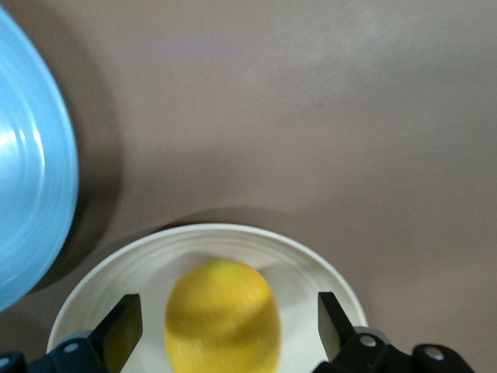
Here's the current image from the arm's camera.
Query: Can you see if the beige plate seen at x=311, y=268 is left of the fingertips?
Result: No.
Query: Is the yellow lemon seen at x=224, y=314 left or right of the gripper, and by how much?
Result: Maybe 0.3 cm left.
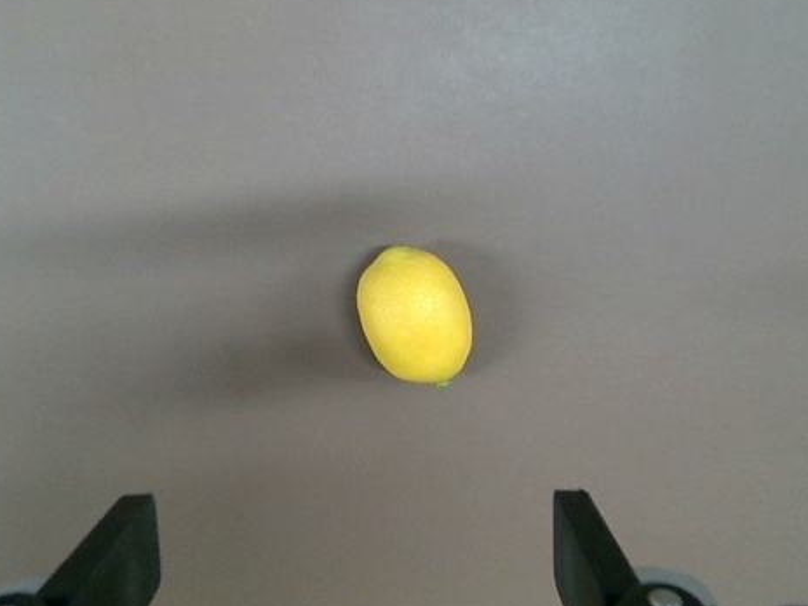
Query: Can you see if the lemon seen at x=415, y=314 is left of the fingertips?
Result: No.
